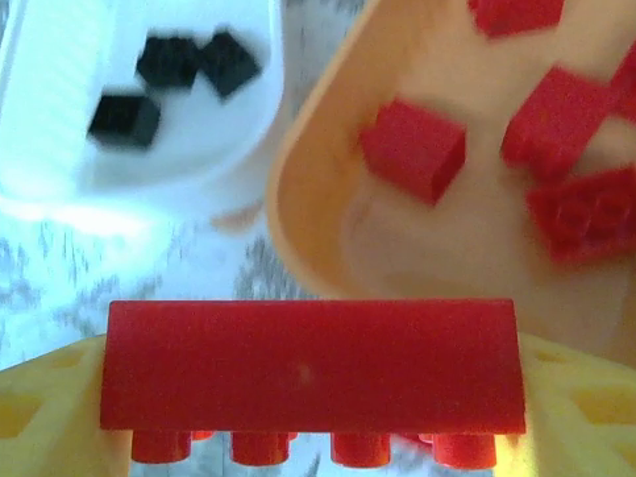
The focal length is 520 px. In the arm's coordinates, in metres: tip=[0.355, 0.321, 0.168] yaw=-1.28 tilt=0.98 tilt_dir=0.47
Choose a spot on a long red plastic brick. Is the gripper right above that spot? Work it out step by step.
Long red plastic brick: pixel (310, 373)
Going straight down, the gripper lands at: (306, 364)
Error right in the picture ≈ 0.006 m
Error up in the picture ≈ -0.004 m
Picture right, in the arm's axes = (cos(yaw), sin(yaw)) = (cos(-1.28), sin(-1.28)) = (0.287, -0.958)
Picture up, in the arm's axes = (-sin(yaw), cos(yaw)) = (0.958, 0.287)
Move = error right · picture right + error up · picture up = 0.006 · (0.287, -0.958) + (-0.004) · (0.958, 0.287) = (-0.002, -0.007) m
Target = tip + move = (0.355, 0.321) + (-0.002, -0.007) = (0.353, 0.314) m
Distance to move = √((-0.002)² + (-0.007)²) = 0.007 m
Lined up (within 0.02 m)? 0.007 < 0.02, so yes
